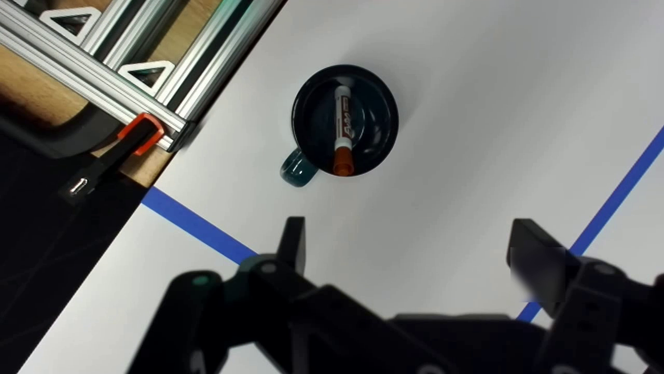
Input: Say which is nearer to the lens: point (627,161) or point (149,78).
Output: point (149,78)
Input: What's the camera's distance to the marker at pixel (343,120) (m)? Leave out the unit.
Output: 0.380
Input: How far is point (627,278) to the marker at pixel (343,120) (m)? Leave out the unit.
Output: 0.295
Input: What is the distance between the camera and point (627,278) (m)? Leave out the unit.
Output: 0.112
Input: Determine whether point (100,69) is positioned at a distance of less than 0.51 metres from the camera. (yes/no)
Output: Yes.
